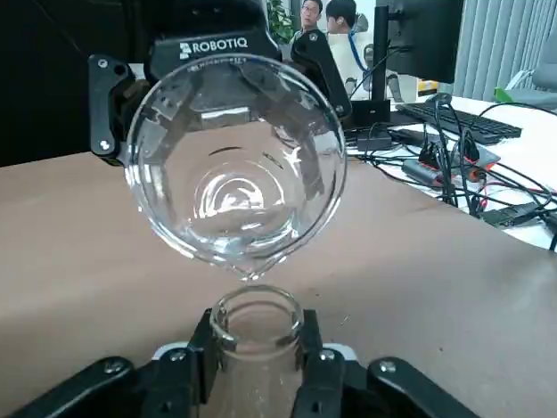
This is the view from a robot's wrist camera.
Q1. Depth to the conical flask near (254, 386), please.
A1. 139mm

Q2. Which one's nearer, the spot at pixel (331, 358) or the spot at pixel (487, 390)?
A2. The spot at pixel (331, 358)

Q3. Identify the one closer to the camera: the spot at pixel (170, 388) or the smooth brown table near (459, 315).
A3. The spot at pixel (170, 388)

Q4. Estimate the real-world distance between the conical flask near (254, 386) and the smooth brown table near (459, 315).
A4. 300mm

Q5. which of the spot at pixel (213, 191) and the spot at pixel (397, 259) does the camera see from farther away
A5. The spot at pixel (397, 259)

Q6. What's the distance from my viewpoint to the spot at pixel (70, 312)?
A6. 419mm

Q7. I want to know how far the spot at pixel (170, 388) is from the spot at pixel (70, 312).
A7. 410mm

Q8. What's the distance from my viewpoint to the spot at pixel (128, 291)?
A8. 446mm

